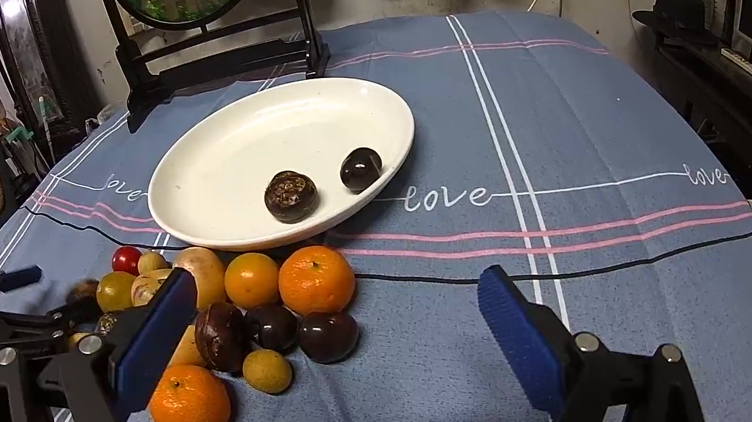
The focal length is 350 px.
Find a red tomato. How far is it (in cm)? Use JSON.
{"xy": [125, 258], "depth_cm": 24.4}
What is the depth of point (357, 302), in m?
0.201
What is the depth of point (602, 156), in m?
0.228
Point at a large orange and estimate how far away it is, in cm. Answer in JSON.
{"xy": [317, 281], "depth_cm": 18.5}
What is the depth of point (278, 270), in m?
0.209
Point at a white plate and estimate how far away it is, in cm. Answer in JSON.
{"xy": [207, 187], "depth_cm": 32.7}
